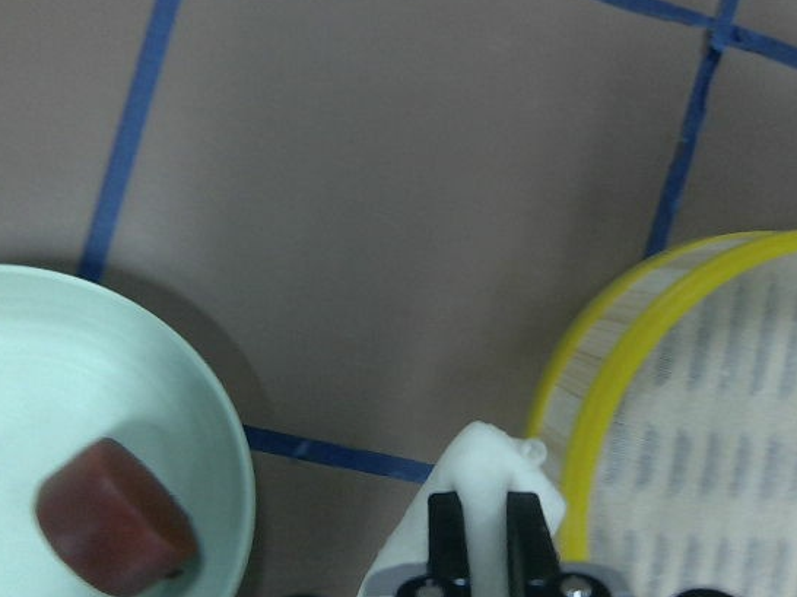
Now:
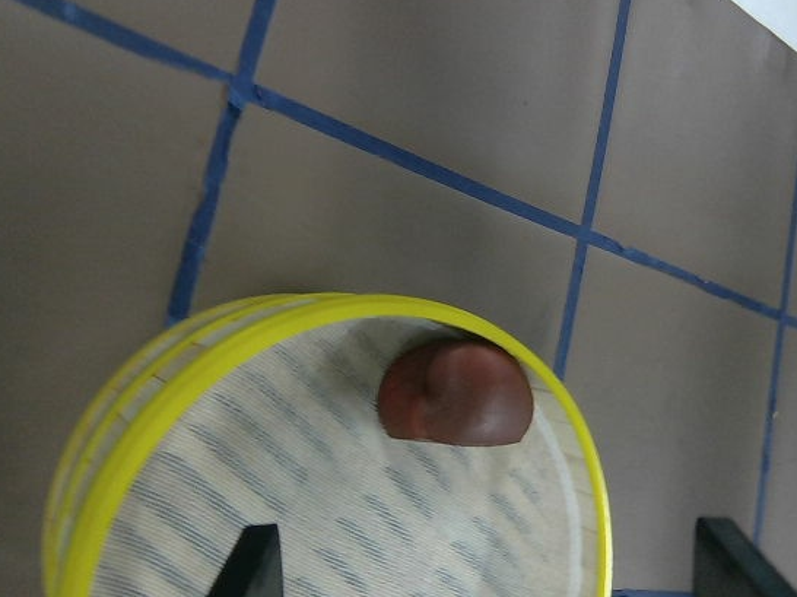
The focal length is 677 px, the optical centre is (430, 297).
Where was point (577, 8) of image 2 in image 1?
out of view
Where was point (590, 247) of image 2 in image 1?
out of view
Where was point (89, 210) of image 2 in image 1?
[584, 166]
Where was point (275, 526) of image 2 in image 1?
on the gripper
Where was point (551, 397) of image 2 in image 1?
out of view
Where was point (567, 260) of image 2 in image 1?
out of view
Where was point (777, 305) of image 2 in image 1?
out of view
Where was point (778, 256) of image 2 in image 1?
out of view
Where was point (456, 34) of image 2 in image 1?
out of view
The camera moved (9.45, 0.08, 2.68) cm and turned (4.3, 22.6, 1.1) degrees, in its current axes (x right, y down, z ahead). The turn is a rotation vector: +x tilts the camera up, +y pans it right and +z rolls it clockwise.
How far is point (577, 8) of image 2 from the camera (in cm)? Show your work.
Same point in image 1: out of view, so can't triangulate
Estimated depth: about 45.8 cm
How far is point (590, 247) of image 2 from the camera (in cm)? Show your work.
Same point in image 1: out of view, so can't triangulate
Estimated depth: about 46.1 cm
